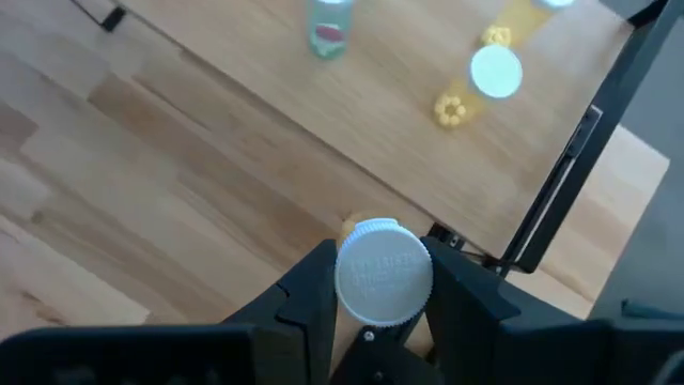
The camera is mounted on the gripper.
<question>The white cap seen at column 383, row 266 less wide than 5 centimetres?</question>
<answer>yes</answer>
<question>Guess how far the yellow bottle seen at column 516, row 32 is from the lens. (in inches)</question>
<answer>Approximately 8.5 inches.</answer>
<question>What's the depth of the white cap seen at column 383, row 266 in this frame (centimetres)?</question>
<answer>9.0 centimetres from the camera.</answer>
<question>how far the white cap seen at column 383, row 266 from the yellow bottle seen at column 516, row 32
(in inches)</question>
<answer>About 7.8 inches, straight-line.</answer>
